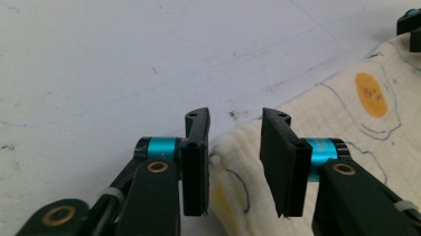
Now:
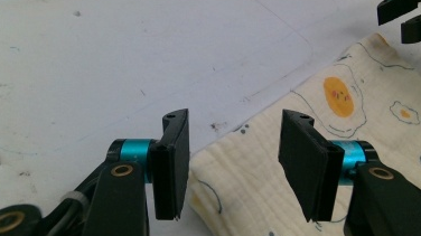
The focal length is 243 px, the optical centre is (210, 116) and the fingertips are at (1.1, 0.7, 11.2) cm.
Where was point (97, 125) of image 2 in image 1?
[100, 101]
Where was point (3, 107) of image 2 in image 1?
out of view
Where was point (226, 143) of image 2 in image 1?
[251, 131]
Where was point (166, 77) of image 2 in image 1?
[181, 57]
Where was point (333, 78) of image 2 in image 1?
[365, 75]
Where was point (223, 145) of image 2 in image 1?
[245, 135]
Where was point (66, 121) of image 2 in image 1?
[64, 92]
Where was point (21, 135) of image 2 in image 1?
[10, 103]
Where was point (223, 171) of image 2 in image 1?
[249, 162]
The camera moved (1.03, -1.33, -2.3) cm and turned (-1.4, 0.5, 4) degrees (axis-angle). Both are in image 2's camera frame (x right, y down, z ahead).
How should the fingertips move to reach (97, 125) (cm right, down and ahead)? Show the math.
In image 1: (100, 101)
Lens distortion: small
With the camera's turn undone = (100, 101) rotated by (1.4, -0.5, -4) degrees = (96, 103)
Disparity in y = 103 - 125 = -22 px
Pixels from centre = 103 - 116 = -13 px
Depth = (focal length · move down - pixels from centre · move ahead) / disparity = (243 · (-1.33) - (-13) · (-2.3)) / (-22) = (-323.19 - 29.9) / (-22) = -353.09 / (-22) = 16.0 cm
Right of the camera = (x - centre x) · depth / focal length = (97 - 210) · 16.0 / 243 = -7.4 cm
Down from the camera = (y - centre y) · depth / focal length = (125 - 116) · 16.0 / 243 = 0.6 cm
From the fingertips = (right, down, depth) - fingertips = (-7.4, 0.6, 16.0) - (1.1, 0.7, 11.2) = (-8.5, -0.1, 4.8) cm
Is that point where the fingertips would close? no
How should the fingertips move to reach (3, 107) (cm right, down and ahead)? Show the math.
In image 1: out of view, so can't triangulate
Estimated depth ≈ 14.6 cm
Right of the camera ≈ -12.6 cm
Down from the camera ≈ -0.5 cm
From the fingertips = (right, down, depth) - fingertips = (-12.6, -0.5, 14.6) - (1.1, 0.7, 11.2) = (-13.7, -1.2, 3.4) cm
Is that point where the fingertips would close? no
